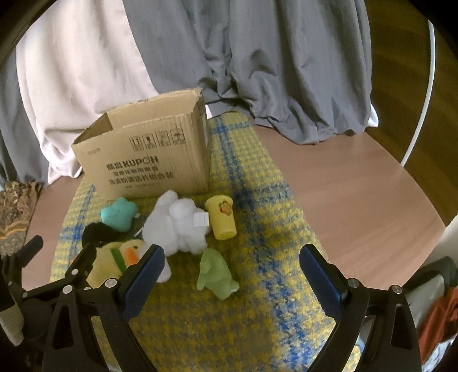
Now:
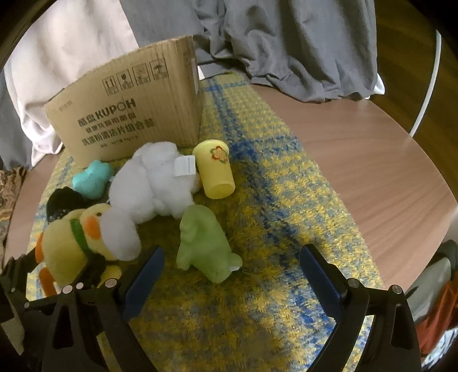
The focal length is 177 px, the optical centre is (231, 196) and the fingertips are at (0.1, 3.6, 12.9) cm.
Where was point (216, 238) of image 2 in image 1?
[223, 271]
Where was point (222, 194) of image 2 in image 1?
[227, 236]
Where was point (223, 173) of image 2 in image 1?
[228, 223]
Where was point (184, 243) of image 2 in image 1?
[202, 274]
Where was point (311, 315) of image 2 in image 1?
[286, 324]
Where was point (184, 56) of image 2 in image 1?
[197, 122]
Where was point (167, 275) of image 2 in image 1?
[187, 294]
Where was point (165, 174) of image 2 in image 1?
[186, 224]
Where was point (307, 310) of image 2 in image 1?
[284, 320]
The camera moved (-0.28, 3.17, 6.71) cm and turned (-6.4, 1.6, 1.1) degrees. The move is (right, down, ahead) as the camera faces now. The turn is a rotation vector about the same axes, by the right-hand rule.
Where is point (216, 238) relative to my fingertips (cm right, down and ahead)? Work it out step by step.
Same point in image 1: (223, 271)
Lens distortion: too large to triangulate
Depth by eye ≈ 12.2 cm
Right of the camera = (x − centre x) × depth ÷ focal length = (216 − 231) × 12.2 ÷ 177 = -1.0 cm
Down from the camera = (y − centre y) × depth ÷ focal length = (238 − 196) × 12.2 ÷ 177 = 2.9 cm
From the fingertips = (right, down, depth) − fingertips = (-1.0, 2.9, 12.2) − (0.1, 3.6, 12.9) = (-1.1, -0.7, -0.7) cm
Between the fingers? yes
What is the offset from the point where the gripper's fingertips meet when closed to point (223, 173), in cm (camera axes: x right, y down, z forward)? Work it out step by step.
Same point in image 1: (228, 223)
Lens distortion: small
Without the rotation = (228, 223) rotated by (6.4, -1.6, -1.1) degrees = (223, 203)
Disparity in y = 203 − 173 = 30 px
Pixels from centre = 203 − 196 = 7 px
Depth = (focal length × move down − pixels from centre × move ahead) ÷ disparity = (177 × 3.17 − 7 × 6.71) ÷ 30 = (561.09 − 46.97) ÷ 30 = 514.12 ÷ 30 = 17.1 cm
Right of the camera = (x − centre x) × depth ÷ focal length = (223 − 231) × 17.1 ÷ 177 = -0.8 cm
Down from the camera = (y − centre y) × depth ÷ focal length = (173 − 196) × 17.1 ÷ 177 = -2.2 cm
From the fingertips = (right, down, depth) − fingertips = (-0.8, -2.2, 17.1) − (0.1, 3.6, 12.9) = (-0.9, -5.8, 4.2) cm
Between the fingers? no
